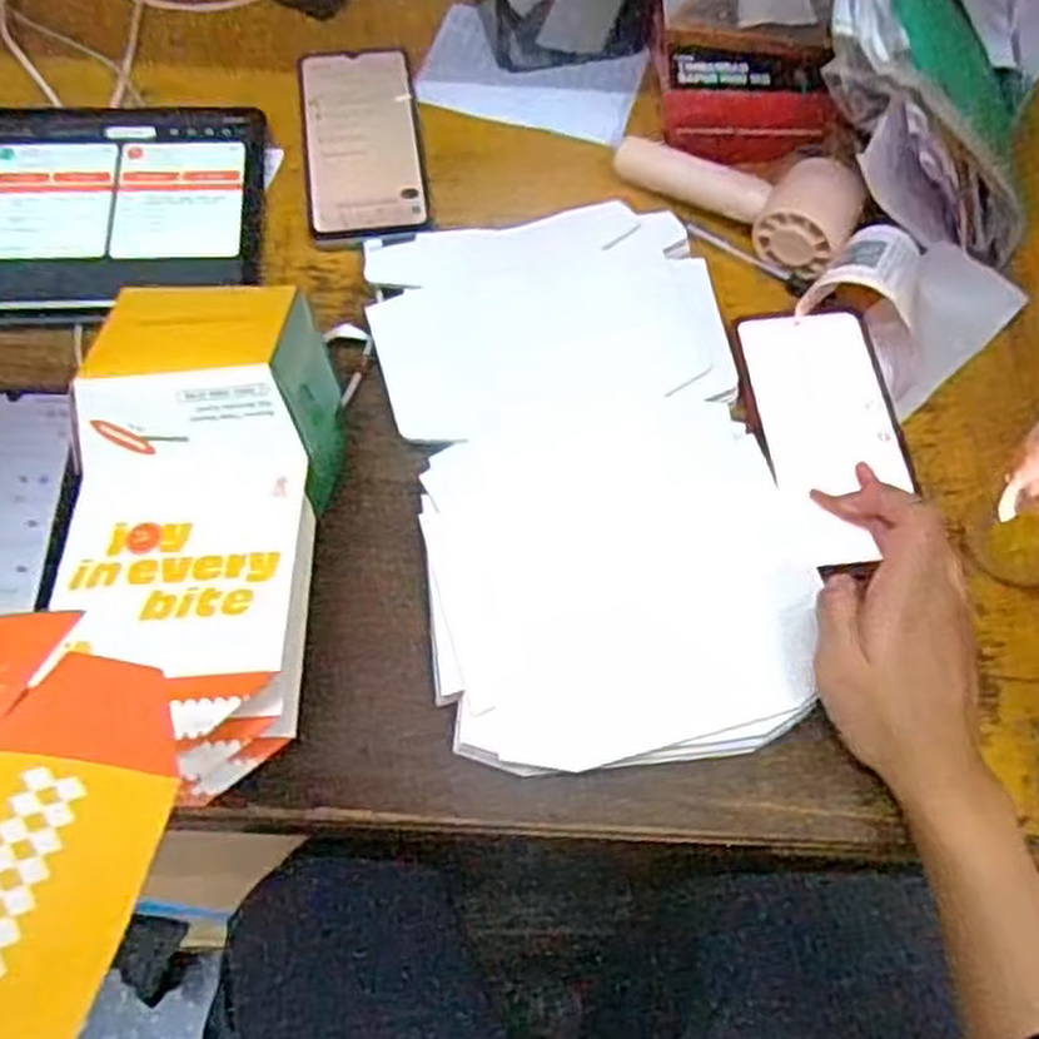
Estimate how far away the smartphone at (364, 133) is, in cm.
65.0
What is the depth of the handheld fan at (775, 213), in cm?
61.1
